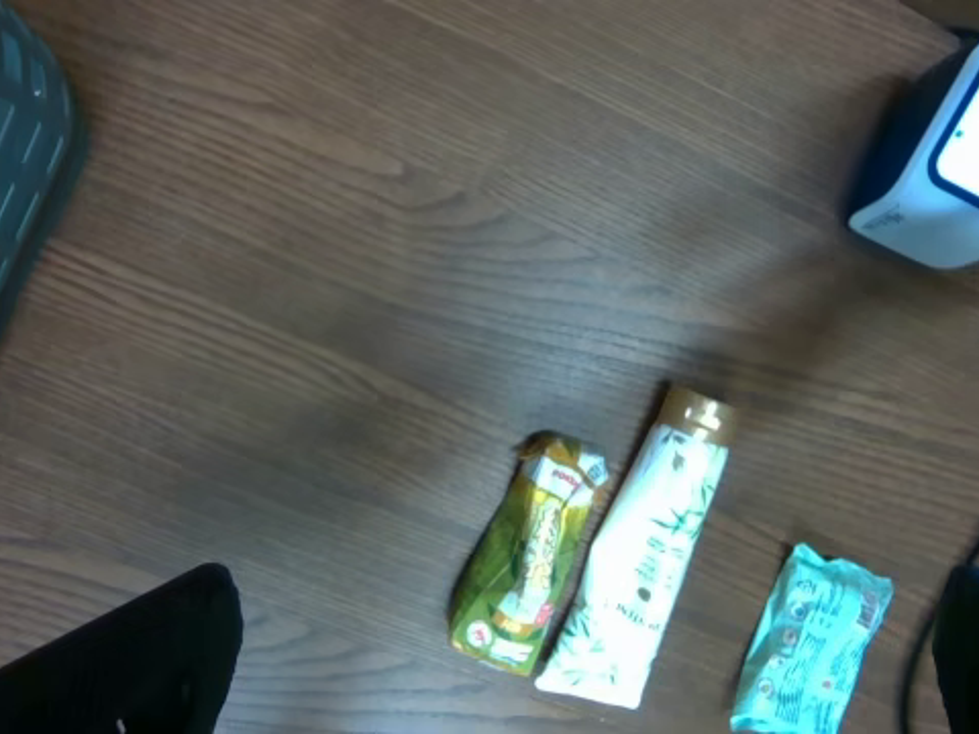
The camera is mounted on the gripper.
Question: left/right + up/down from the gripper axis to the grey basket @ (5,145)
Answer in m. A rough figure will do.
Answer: left 0.26 m and up 0.03 m

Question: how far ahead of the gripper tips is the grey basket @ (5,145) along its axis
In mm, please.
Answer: 246 mm

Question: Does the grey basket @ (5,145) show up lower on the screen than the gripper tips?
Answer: no

